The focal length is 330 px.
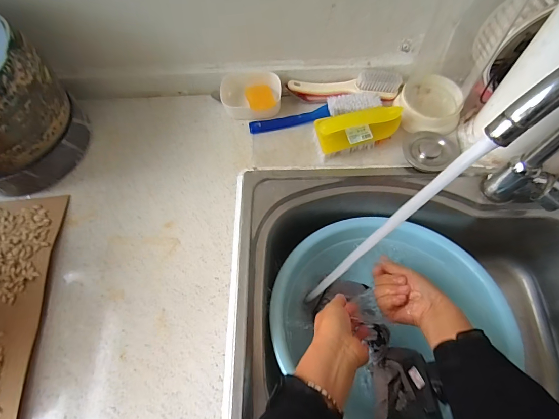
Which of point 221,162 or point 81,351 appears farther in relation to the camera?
point 221,162

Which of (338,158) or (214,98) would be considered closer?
(338,158)

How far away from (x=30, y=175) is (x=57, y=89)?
0.469ft

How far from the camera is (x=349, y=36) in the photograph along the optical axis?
551 millimetres

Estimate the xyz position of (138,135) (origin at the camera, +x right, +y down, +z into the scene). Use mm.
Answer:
(-254, -134, 599)

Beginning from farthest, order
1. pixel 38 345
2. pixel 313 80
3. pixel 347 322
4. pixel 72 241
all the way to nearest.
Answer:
pixel 313 80, pixel 72 241, pixel 38 345, pixel 347 322

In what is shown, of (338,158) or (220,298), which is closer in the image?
(220,298)

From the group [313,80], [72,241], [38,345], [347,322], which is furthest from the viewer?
[313,80]

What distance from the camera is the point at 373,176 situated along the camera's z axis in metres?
0.539

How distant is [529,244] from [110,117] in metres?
0.788

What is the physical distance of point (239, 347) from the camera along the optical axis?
437 mm

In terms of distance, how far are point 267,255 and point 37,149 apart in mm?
393

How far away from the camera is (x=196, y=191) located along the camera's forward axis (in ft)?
1.792

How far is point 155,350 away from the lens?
44.6 centimetres

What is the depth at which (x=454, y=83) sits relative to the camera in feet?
1.878

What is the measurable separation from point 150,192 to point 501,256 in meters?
0.649

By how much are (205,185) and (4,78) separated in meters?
0.295

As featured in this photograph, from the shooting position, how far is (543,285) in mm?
590

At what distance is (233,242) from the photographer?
50.5 cm

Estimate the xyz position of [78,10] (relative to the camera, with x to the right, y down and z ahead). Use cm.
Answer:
(-41.1, -40.7, 67.6)

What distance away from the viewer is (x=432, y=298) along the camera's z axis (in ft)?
1.540

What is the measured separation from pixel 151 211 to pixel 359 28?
1.477 feet

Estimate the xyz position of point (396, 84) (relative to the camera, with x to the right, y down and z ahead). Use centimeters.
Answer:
(20.9, -22.2, 59.0)
